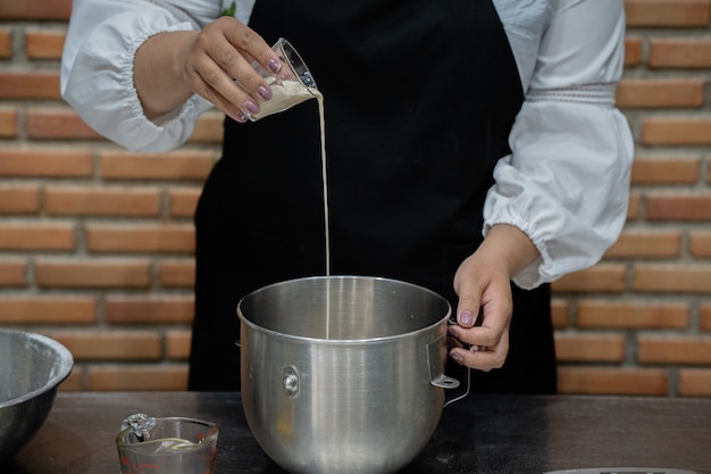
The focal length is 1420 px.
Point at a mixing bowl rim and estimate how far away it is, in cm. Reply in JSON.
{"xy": [343, 341], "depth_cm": 142.2}
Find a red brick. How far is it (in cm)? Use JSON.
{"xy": [93, 273], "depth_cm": 251.8}
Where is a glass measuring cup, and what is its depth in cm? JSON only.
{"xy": [285, 82], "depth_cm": 157.2}
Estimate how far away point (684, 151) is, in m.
2.458
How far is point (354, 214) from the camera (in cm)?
195.8
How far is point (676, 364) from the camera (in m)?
2.553
